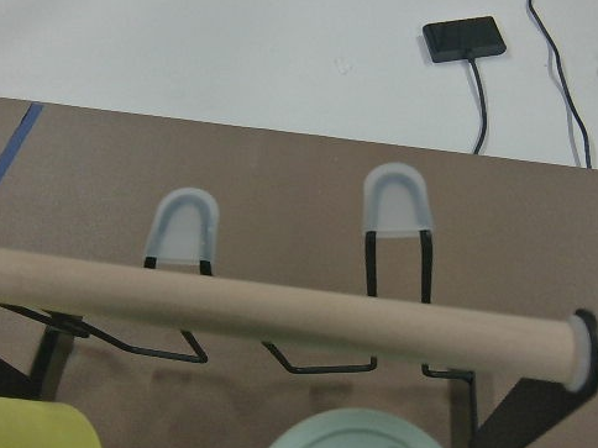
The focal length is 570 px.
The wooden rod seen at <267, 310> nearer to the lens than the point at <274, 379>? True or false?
true
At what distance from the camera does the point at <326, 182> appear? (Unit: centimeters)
36.8 cm
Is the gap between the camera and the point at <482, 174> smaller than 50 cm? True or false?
true
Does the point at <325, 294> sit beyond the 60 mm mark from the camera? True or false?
true
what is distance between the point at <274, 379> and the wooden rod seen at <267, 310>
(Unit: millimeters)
182 mm
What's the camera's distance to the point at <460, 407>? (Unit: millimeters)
288 mm
